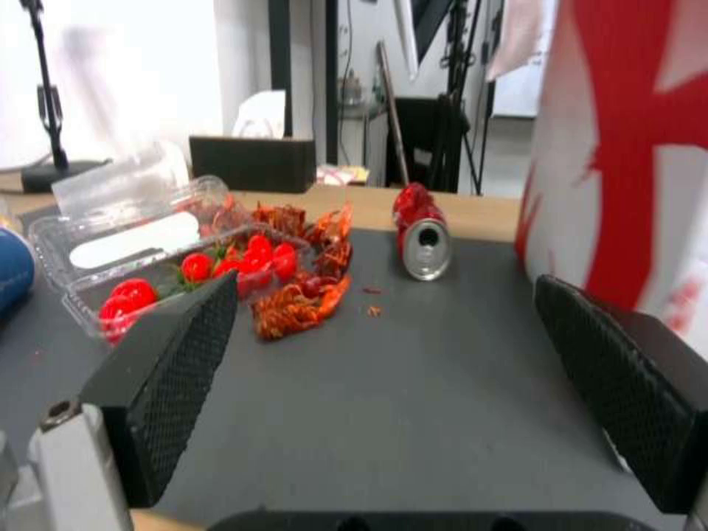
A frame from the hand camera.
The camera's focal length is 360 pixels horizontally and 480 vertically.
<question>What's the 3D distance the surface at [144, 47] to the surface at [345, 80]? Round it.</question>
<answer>47 inches</answer>
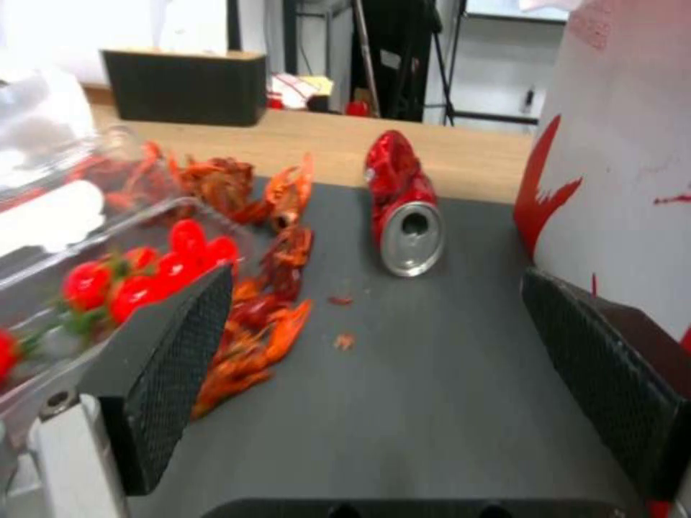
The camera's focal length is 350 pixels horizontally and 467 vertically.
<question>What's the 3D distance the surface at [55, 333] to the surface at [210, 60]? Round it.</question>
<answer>16 inches</answer>
